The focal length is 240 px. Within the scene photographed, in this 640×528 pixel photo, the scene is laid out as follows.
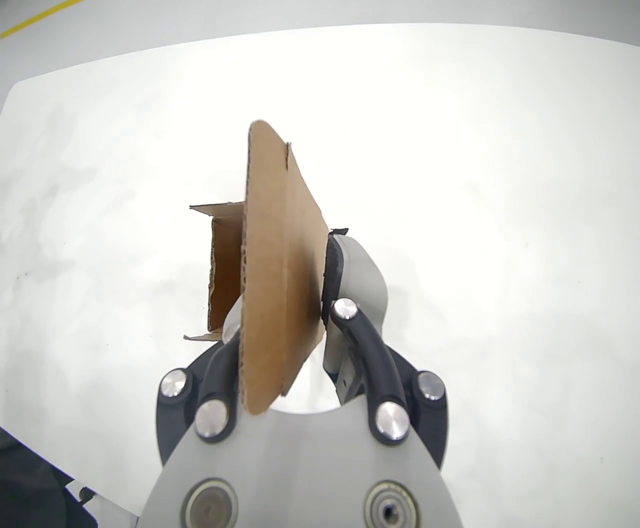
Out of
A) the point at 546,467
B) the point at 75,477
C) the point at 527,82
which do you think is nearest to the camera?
the point at 546,467

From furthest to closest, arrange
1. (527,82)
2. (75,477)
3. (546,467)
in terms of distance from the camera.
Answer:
(75,477), (527,82), (546,467)

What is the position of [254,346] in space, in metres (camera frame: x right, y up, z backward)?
(-0.013, -0.022, -0.059)

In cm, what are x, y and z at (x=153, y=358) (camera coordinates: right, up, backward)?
(-17.6, -11.7, -26.9)

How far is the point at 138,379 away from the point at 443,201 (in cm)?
38.1

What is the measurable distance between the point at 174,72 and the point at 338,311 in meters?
0.392

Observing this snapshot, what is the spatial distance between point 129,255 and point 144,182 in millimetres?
92

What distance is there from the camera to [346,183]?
240mm

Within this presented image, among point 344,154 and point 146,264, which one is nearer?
point 344,154

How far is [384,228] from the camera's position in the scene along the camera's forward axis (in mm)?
227

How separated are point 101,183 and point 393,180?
1.212 ft

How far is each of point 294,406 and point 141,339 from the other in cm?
19.2

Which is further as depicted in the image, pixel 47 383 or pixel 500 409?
pixel 47 383

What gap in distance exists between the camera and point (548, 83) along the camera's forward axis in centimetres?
20.4

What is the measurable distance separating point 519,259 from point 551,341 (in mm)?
75

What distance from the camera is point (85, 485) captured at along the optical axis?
0.277 meters

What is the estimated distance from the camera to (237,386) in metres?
0.066

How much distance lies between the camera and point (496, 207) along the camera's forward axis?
207 mm

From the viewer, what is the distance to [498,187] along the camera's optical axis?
208 mm

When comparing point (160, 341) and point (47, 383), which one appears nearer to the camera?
point (160, 341)

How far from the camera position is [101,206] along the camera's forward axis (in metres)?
0.307

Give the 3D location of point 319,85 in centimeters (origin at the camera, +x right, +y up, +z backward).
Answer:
(1.3, 18.9, -25.7)

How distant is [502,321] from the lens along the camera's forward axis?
0.647 feet
